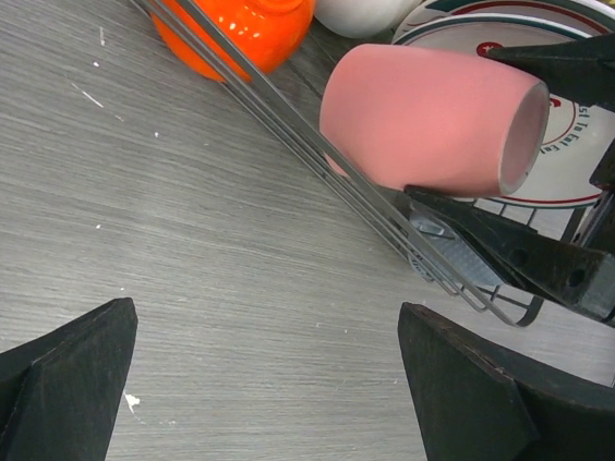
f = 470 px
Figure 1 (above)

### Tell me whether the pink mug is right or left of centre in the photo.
right

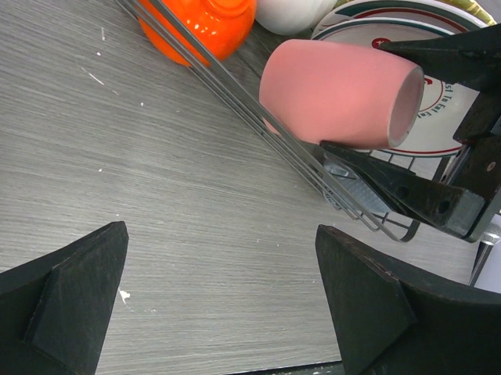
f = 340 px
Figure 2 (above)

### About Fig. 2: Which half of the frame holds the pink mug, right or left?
right

